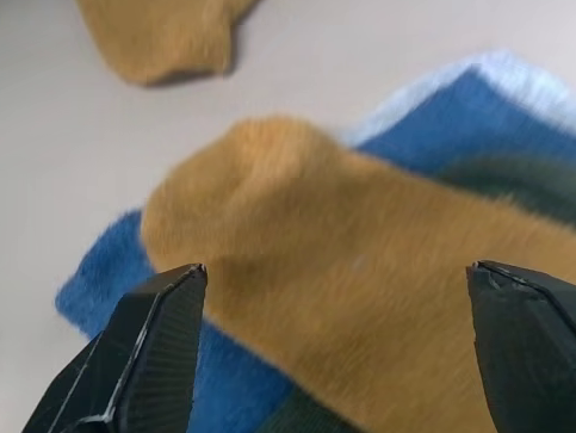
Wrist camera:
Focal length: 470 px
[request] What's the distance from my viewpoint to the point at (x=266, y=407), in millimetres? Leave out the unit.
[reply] 113
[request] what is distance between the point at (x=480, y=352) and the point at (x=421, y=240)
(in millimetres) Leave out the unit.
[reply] 38
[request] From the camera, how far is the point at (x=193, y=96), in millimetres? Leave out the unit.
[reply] 190
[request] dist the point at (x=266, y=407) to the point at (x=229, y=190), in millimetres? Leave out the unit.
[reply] 56
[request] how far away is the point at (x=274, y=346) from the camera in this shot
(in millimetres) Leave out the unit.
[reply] 112
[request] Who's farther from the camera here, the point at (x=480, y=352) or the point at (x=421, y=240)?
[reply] point at (x=421, y=240)
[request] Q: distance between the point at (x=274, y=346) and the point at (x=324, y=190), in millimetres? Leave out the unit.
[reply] 43
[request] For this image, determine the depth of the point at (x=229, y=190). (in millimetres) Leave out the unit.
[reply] 127
